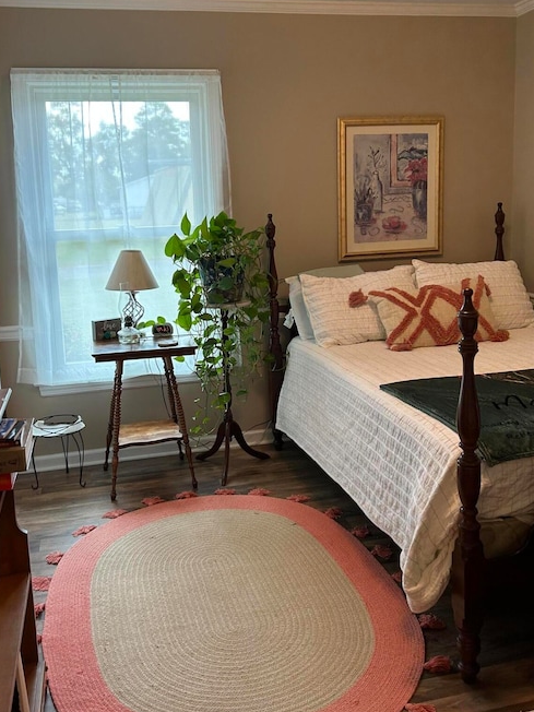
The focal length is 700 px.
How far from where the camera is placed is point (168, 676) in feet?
7.27

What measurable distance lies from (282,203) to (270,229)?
0.22 m

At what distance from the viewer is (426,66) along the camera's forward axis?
4.04 m

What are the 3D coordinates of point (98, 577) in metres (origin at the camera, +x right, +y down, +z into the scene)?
(-0.66, 0.86, 2.78)

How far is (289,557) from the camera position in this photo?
9.47 feet

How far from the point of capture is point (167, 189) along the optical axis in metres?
3.79

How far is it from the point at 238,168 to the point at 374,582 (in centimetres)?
231

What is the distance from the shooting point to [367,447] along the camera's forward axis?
279cm

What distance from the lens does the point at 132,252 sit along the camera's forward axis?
352 centimetres

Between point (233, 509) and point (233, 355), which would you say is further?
point (233, 355)

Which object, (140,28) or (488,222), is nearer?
(140,28)

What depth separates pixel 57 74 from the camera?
3.51 m

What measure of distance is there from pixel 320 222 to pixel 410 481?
2033 mm

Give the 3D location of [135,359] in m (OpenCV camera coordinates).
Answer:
(-0.68, 0.02, 3.63)

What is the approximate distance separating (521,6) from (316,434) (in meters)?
2.78

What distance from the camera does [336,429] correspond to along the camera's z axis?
3111mm

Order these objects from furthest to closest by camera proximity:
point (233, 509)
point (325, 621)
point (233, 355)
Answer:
point (233, 355) > point (233, 509) > point (325, 621)

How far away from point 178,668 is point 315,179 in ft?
8.89

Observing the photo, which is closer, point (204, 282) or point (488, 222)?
point (204, 282)

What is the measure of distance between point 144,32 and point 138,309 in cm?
148

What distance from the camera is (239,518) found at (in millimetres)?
3254

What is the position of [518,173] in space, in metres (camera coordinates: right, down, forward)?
(1.54, -1.12, 4.25)

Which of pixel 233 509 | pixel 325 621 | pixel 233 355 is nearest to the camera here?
pixel 325 621
